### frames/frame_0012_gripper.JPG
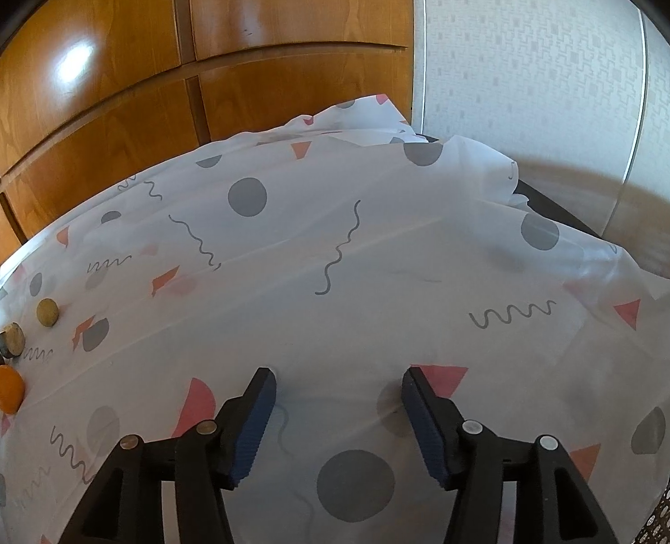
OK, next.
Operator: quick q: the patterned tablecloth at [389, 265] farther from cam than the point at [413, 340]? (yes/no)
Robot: yes
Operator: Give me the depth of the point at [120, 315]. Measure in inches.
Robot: 6.0 inches
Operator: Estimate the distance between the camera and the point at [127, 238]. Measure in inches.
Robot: 8.5 inches
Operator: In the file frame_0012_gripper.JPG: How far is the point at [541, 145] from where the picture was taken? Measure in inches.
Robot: 10.9 inches
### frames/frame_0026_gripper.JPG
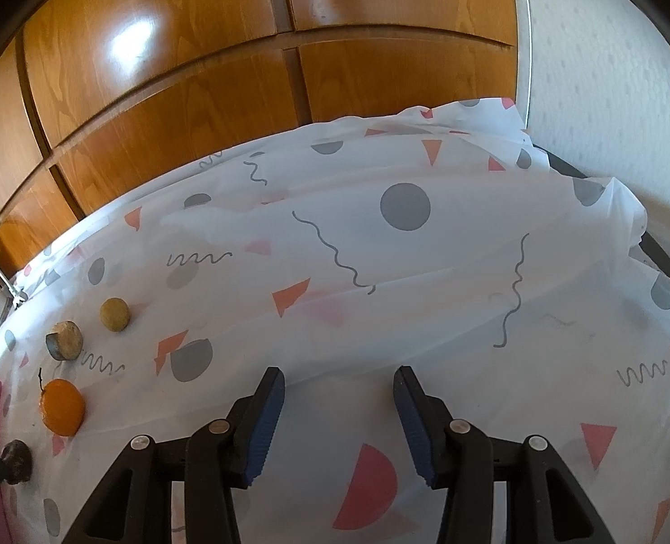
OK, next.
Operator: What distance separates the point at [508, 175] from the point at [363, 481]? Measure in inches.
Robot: 7.2 inches
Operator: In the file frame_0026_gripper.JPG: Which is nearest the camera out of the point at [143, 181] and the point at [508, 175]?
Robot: the point at [508, 175]
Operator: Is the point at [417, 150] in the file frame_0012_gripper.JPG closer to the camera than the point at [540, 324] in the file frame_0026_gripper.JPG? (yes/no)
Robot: no
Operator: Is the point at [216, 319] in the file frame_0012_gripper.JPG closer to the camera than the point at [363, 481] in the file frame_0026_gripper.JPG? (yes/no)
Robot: no
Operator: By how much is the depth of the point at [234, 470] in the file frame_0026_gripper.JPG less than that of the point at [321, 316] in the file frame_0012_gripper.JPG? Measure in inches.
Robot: 3.4 inches
